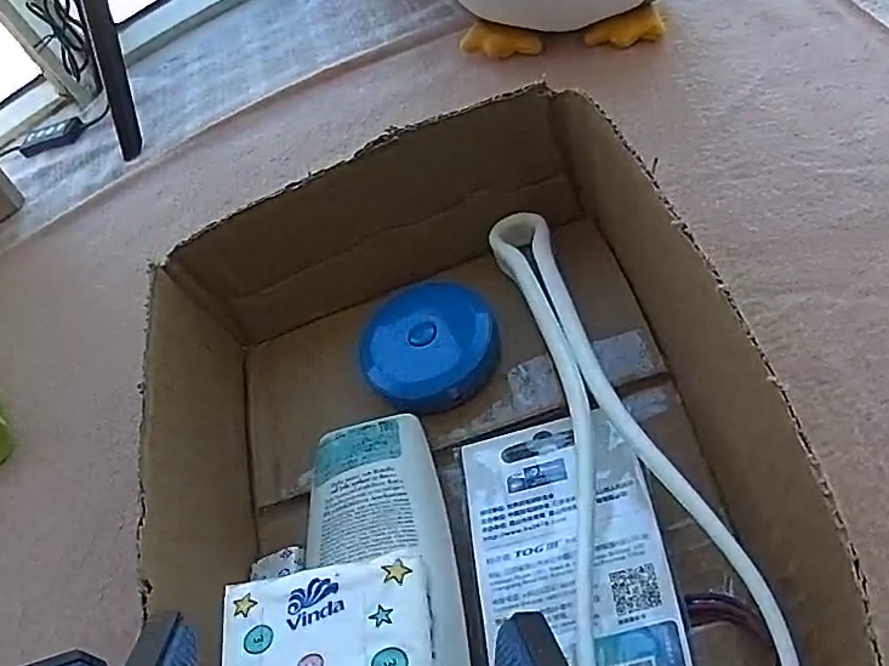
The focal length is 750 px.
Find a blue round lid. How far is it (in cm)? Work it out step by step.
Position in the image: (428, 345)
Edge pixels: (365, 379), (494, 315)
Size in pixels = sqrt((494 - 365)**2 + (379 - 315)**2) = 144 px
Physical size ~ 4.9 cm
Depth = focal length * physical size / size in pixels = 750 * 4.9 / 144 = 25.5 cm
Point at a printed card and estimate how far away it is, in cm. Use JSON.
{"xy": [530, 565], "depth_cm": 20.7}
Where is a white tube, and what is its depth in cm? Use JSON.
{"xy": [377, 494], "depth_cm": 22.4}
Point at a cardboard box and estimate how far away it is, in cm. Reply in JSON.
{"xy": [741, 373], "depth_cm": 16.6}
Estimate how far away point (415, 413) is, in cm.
25.3
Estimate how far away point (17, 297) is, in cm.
43.8
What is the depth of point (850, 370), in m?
0.201
